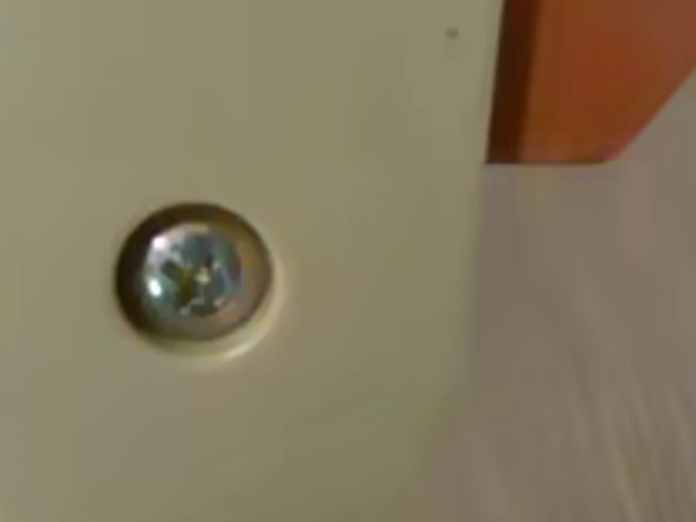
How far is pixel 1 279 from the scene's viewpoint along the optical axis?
5.8cm

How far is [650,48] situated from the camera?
0.06 m

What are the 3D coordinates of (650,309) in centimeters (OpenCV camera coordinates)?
(9.0, 1.5, 34.7)

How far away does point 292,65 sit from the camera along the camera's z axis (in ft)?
0.18

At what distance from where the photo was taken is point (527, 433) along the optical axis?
342 mm

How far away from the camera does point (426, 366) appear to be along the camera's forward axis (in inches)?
2.53

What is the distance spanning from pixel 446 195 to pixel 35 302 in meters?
0.02

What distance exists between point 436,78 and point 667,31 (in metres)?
0.01

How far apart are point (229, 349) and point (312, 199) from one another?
1.0 centimetres

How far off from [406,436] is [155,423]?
1.5 cm

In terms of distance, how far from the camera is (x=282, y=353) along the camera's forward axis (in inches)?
2.45

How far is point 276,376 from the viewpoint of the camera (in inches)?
2.47

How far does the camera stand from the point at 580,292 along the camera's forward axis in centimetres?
33.8

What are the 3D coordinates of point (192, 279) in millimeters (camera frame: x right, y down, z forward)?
(-9, 1, 61)

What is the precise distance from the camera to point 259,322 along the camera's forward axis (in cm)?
6.2

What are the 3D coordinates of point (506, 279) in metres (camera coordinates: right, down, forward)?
(0.045, 0.006, 0.329)
